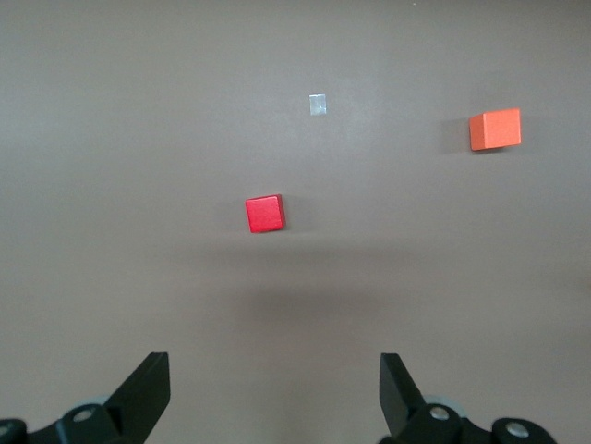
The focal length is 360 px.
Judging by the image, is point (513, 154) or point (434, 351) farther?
point (434, 351)

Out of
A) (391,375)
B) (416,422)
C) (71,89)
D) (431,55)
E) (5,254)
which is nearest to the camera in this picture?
(416,422)

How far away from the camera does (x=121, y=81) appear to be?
55.2 centimetres

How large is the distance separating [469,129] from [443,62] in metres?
0.106

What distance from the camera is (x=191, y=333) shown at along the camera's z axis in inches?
23.99

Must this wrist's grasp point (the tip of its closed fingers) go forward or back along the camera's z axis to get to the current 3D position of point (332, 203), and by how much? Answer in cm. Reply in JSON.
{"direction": "forward", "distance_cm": 39.9}

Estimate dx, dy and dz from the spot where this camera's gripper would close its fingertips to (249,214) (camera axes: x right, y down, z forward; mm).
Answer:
(-62, -80, 367)

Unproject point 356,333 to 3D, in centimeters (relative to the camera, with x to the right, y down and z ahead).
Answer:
(9.7, 17.8, 59.3)

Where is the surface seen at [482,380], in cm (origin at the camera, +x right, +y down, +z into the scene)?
(30.8, 25.8, 59.4)

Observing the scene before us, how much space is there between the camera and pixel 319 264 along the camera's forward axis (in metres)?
0.579

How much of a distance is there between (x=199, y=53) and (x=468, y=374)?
0.672m

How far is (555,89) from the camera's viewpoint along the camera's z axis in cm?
52.0

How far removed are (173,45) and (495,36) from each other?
47.6cm

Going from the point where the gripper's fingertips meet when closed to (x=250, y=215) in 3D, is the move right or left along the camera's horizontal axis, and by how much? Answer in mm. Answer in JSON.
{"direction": "left", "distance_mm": 60}

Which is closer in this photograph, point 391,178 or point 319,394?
point 391,178

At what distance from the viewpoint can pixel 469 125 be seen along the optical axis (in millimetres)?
533

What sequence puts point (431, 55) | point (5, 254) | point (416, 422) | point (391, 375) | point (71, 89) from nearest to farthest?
point (416, 422) → point (391, 375) → point (431, 55) → point (71, 89) → point (5, 254)

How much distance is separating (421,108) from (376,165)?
4.17 inches

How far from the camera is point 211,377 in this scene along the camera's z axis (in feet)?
2.033

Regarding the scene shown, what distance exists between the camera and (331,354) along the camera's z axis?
60.1cm

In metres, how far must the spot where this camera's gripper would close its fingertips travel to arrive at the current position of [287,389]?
0.502

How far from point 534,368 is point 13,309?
2.932 feet

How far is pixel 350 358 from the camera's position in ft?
1.971

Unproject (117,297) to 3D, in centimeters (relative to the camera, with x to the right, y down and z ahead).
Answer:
(-30.8, 12.1, 60.7)

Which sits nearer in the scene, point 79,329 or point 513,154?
point 513,154

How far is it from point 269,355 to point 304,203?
0.869 feet

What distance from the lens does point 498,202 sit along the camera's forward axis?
549 mm
